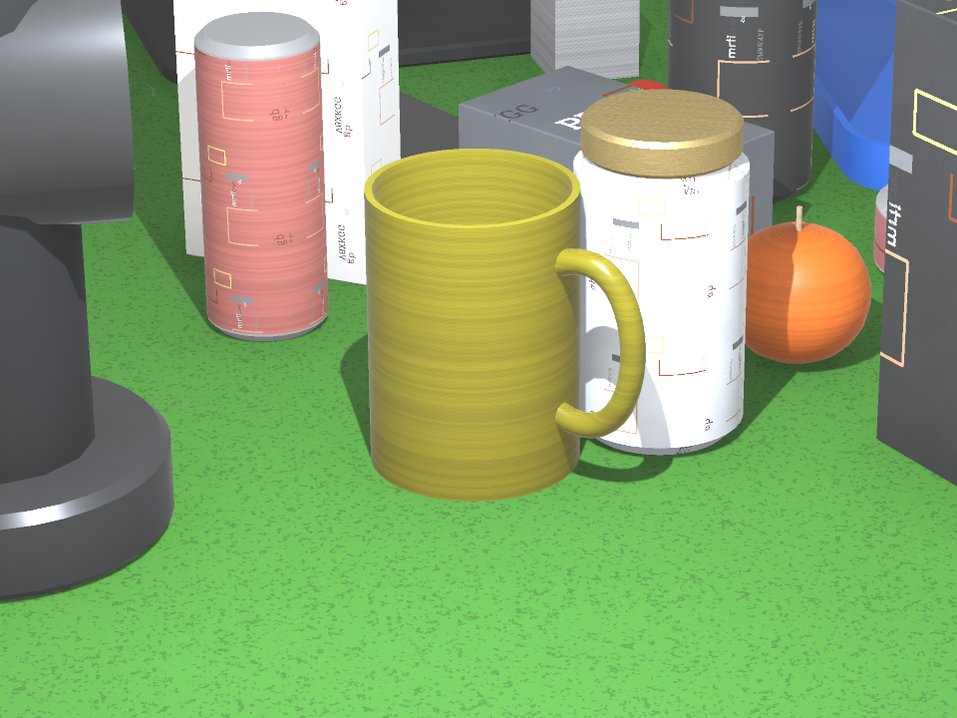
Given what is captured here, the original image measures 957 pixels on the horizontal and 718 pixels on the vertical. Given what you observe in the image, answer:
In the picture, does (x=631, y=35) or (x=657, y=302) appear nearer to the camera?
(x=657, y=302)

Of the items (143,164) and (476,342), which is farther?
(143,164)

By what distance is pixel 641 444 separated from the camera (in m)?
1.281

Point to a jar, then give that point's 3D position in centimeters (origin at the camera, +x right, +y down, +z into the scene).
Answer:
(671,259), at (7.4, -3.8, 124.7)

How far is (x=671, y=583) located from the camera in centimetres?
119.2

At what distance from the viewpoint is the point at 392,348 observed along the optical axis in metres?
1.242

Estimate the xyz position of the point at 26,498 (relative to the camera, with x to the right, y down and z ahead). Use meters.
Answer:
(-0.166, 0.051, 1.183)

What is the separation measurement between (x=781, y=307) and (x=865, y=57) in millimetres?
410

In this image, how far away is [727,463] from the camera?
1.282 meters

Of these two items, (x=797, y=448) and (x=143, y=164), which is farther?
(x=143, y=164)

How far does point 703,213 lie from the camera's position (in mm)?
1243

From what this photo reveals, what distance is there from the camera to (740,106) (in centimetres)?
150.1

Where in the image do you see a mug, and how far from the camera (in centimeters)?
(483, 324), 122.3 centimeters

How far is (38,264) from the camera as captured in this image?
46.00 inches

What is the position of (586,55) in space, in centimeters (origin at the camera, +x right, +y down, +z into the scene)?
(5.6, -15.8, 168.4)

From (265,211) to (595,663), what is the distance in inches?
12.23

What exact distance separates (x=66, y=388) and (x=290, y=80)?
0.682 ft

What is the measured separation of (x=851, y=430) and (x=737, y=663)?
196 millimetres

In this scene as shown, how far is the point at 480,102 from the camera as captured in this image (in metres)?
1.469
